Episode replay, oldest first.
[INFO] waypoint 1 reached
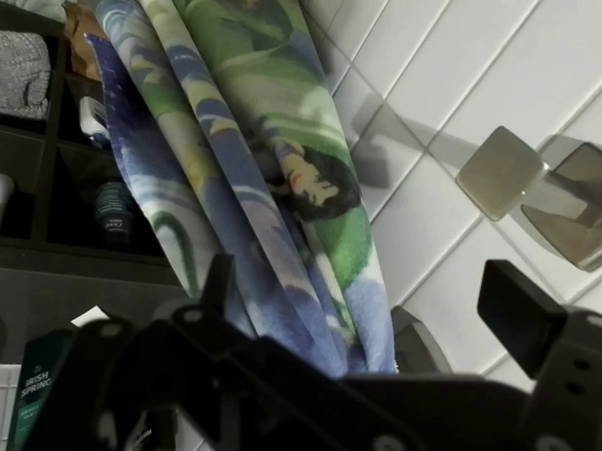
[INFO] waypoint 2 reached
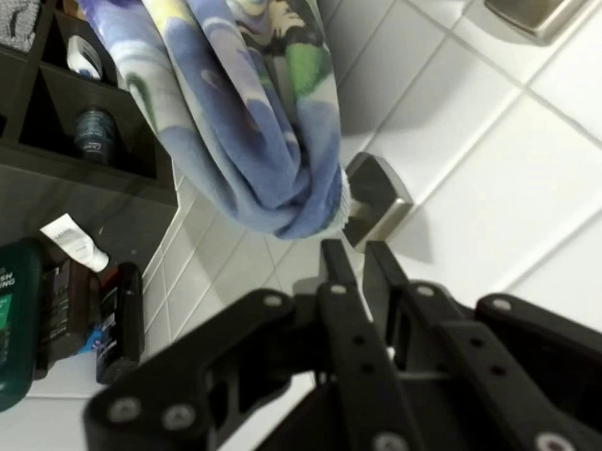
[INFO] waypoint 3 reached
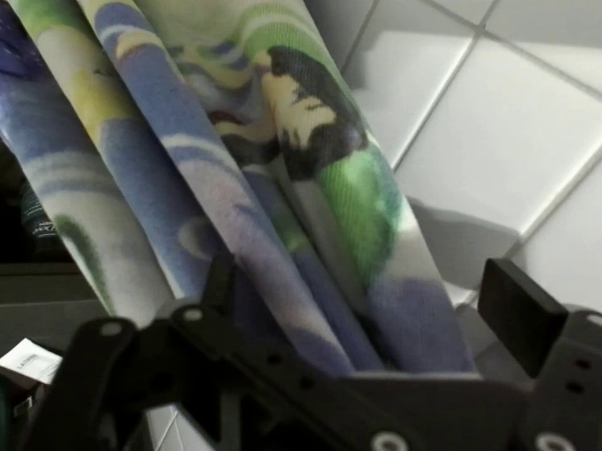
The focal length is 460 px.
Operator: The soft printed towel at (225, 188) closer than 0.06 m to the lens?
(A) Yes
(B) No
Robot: (B)
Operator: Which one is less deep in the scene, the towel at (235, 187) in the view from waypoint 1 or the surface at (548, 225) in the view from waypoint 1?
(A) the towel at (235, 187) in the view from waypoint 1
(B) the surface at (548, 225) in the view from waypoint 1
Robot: (B)
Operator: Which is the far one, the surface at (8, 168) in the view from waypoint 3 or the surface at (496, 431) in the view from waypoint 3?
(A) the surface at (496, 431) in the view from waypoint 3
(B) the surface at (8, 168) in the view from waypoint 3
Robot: (B)
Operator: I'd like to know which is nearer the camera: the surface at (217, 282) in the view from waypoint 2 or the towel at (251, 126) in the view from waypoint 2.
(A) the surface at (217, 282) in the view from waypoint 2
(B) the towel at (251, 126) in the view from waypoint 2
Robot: (B)
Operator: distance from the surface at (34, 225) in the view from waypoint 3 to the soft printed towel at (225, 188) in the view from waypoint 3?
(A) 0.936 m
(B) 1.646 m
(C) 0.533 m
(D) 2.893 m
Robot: (C)
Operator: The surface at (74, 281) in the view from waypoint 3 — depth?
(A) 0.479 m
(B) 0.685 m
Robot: (A)
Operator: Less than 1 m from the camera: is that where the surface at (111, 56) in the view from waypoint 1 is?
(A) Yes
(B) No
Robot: (A)
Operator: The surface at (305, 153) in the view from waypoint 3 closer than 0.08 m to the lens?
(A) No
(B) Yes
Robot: (A)
